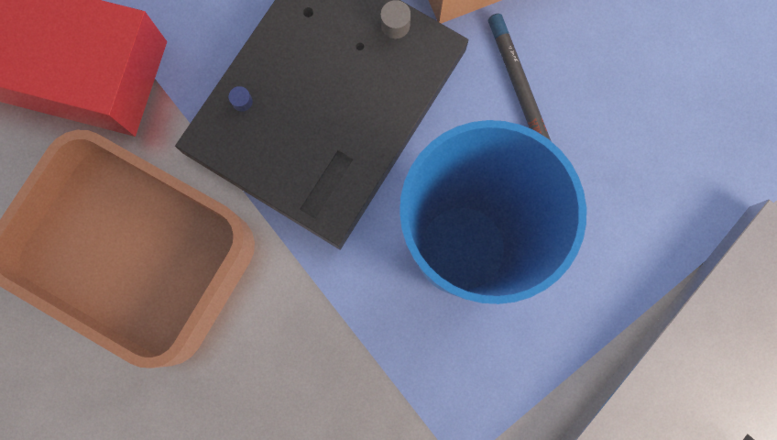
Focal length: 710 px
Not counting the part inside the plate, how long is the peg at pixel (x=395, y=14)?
13 mm
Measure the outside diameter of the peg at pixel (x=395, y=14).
16 mm
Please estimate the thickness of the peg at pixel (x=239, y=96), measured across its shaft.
11 mm
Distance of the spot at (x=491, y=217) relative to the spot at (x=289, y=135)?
116 mm
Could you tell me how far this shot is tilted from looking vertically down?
10 degrees
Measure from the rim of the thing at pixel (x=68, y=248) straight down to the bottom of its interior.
26 mm
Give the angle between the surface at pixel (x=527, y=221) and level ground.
85 degrees
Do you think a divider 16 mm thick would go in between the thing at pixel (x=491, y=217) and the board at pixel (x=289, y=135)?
yep
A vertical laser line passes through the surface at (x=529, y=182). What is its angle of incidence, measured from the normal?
85 degrees
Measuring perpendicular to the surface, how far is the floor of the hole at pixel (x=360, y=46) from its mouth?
4 mm
